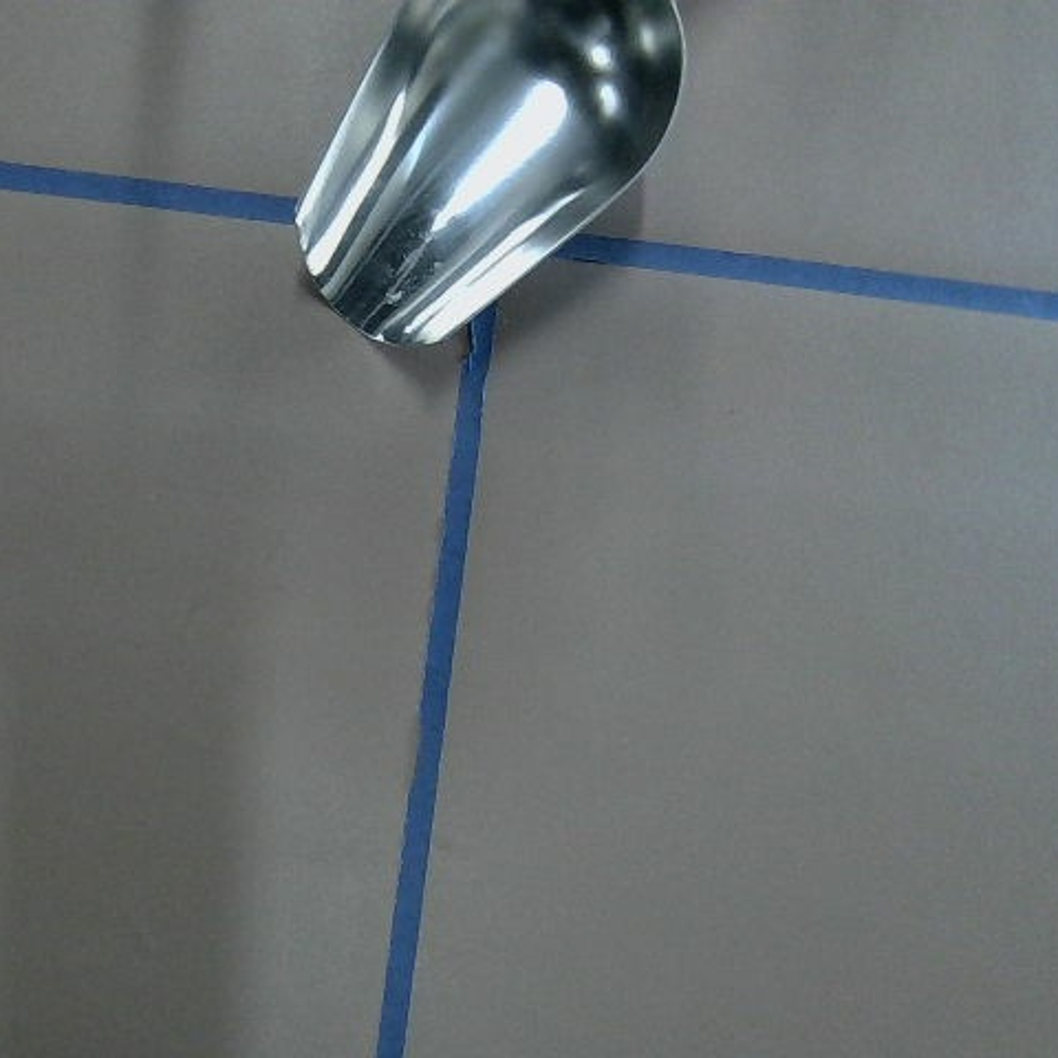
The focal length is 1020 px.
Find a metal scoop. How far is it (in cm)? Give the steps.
Position in the image: (492, 153)
Edge pixels: (362, 84), (601, 211)
Apparent size = √((601 - 362)² + (211 - 84)²) = 271 px
Actual size ≈ 9.1 cm
Depth = focal length · actual size / apparent size = 1020 · 9.1 / 271 = 34.3 cm
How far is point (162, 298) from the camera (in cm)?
37.3
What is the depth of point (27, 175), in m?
0.37
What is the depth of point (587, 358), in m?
0.37
